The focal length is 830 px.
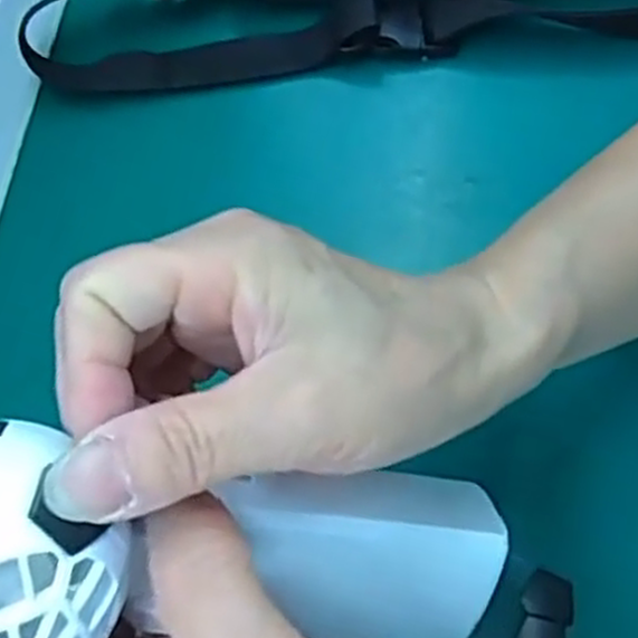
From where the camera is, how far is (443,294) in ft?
0.708

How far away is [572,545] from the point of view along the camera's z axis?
1.040 feet

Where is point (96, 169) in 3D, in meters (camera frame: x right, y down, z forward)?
(-0.106, -0.073, 0.395)

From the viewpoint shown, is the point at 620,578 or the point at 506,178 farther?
the point at 506,178

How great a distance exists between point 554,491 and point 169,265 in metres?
0.193

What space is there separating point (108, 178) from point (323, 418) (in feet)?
0.800

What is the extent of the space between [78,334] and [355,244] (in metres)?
0.191

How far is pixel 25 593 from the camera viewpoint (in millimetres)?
183

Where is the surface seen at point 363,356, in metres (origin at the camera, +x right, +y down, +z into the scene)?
(0.011, 0.008, 0.197)

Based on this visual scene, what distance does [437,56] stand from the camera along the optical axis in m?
0.386

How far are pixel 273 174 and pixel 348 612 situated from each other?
207 mm

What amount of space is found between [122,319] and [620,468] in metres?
0.207

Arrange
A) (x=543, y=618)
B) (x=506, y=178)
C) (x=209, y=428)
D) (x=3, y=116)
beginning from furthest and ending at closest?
(x=3, y=116) → (x=506, y=178) → (x=543, y=618) → (x=209, y=428)

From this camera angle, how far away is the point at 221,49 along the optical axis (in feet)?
1.325

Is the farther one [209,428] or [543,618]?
[543,618]

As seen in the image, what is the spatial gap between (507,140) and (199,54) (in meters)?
0.159

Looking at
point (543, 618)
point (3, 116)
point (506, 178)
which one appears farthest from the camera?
point (3, 116)

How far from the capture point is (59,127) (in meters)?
0.396

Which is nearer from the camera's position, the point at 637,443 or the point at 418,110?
the point at 637,443

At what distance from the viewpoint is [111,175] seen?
394 millimetres

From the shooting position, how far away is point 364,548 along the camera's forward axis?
23.7 cm

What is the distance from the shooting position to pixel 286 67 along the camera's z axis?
1.293ft

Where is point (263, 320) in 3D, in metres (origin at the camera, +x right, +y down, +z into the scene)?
(-0.013, 0.000, 0.199)
